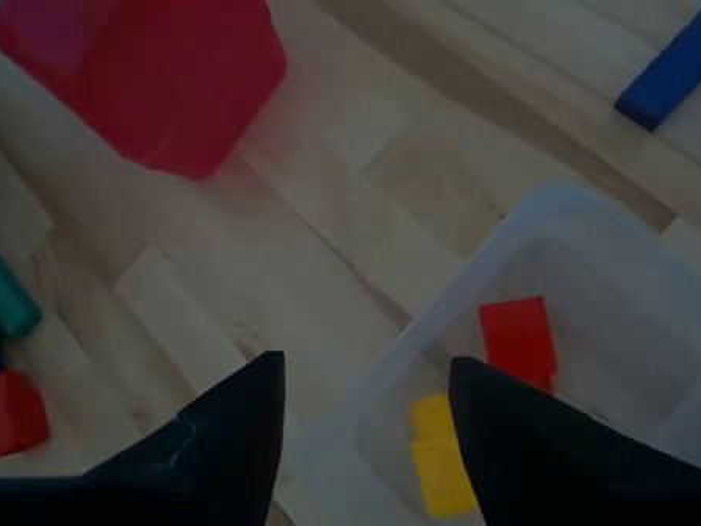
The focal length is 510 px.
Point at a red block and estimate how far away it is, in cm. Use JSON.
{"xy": [514, 320], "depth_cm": 25.3}
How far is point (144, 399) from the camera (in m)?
0.356
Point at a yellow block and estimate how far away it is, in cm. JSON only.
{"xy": [448, 492], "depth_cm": 25.6}
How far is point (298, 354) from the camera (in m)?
0.325
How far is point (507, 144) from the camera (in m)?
0.299
